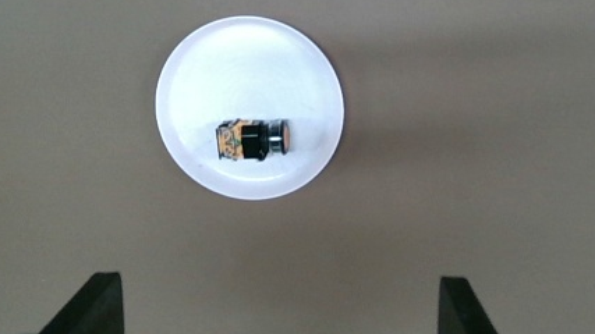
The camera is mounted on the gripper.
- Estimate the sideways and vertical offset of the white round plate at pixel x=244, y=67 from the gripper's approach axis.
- The gripper should go 61mm left and 43mm up.
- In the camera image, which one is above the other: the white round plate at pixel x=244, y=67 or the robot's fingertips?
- In the camera image, the white round plate at pixel x=244, y=67 is above the robot's fingertips.
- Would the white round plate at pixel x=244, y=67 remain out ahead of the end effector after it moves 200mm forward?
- yes
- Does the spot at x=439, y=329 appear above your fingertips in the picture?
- No.
